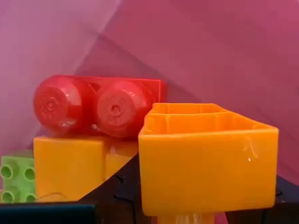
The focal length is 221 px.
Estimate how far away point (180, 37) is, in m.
0.130
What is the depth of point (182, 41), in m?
0.130
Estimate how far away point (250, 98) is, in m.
0.127
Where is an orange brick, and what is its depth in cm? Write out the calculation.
Location: (206, 158)
Endpoints: (140, 166), (276, 166)
Span in pixels = 276 - 140 = 136 px
Real span: about 3.5 cm
Depth = focal length * real span / span in pixels = 221 * 3.5 / 136 = 5.7 cm
